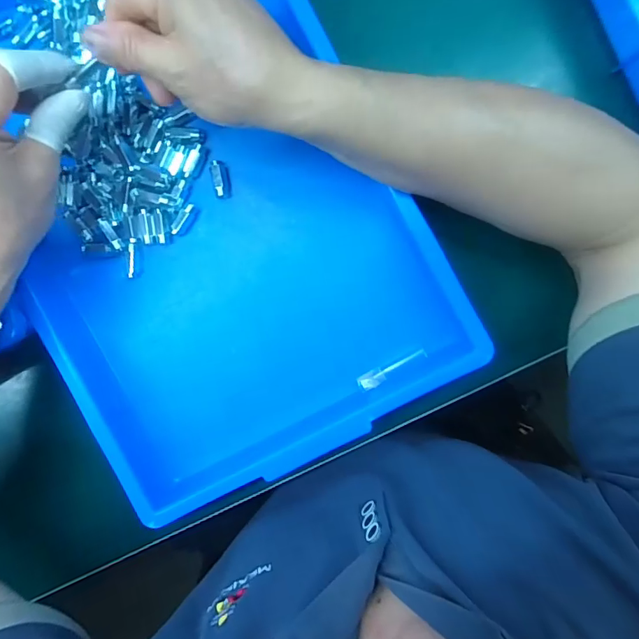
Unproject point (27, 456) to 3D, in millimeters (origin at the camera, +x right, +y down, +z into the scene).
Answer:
(-256, 120, 397)

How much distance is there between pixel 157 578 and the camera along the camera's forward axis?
565 millimetres

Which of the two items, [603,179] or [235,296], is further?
[235,296]

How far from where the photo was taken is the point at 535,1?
345mm

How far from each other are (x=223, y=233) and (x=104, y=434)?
0.587 feet

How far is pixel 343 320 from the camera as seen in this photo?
0.358 metres

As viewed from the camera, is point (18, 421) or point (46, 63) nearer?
point (46, 63)

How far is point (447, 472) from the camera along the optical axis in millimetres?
292

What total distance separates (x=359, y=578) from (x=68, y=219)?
0.334 metres

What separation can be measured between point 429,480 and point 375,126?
22.1cm

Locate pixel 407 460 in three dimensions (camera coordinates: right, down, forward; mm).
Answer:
(67, 107, 344)

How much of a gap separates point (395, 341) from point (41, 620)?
0.295 m

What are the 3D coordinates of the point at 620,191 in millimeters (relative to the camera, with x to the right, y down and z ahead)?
(170, -73, 257)

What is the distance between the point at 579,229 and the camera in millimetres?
277

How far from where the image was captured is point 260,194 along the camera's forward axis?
356 mm

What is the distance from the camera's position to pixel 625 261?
0.266 m

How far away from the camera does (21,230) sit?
274 millimetres

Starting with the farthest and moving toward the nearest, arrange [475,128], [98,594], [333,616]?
[98,594]
[475,128]
[333,616]

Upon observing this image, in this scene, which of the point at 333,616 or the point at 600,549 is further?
the point at 333,616

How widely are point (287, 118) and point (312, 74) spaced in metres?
0.027

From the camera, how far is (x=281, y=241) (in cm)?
35.9

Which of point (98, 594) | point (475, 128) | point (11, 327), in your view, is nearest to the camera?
point (475, 128)

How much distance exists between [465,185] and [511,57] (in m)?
0.173
